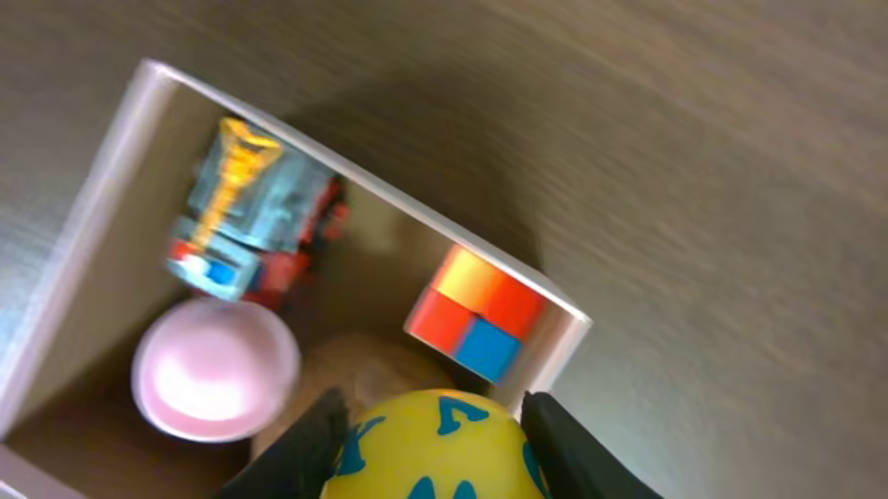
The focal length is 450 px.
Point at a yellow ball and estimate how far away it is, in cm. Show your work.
Location: (436, 445)
Edge pixels: (346, 444), (527, 444)
Apparent span = 527 − 346 = 181 px
Actual span ≈ 3.4 cm
Distance = focal length × actual span ÷ apparent span = 450 × 3.4 ÷ 181 = 8.5 cm
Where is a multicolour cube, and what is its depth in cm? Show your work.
Location: (476, 312)
Edge pixels: (430, 286), (522, 341)
Apparent span = √((522 − 430)² + (341 − 286)²) = 107 px
Actual span ≈ 5.0 cm
Distance = focal length × actual span ÷ apparent span = 450 × 5.0 ÷ 107 = 21.0 cm
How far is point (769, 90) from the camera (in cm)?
24.7
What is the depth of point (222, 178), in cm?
19.4
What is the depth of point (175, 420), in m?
0.196
